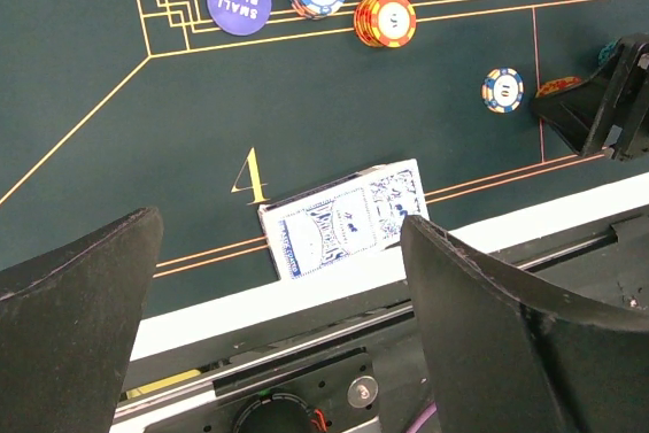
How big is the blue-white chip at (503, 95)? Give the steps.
Real size ≈ 4.0 cm
Endpoints: (503, 68), (503, 113)
Size in pixels = 113 - 68 = 45 px
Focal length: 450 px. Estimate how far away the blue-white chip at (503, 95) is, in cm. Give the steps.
Distance from the camera = focal length × real size / size in pixels = 450 × 4.0 / 45 = 40.0 cm
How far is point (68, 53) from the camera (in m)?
0.301
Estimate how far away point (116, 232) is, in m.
0.119
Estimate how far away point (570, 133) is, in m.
0.390
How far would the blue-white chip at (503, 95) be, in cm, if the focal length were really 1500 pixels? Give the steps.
Distance from the camera = focal length × real size / size in pixels = 1500 × 4.0 / 45 = 133.3 cm
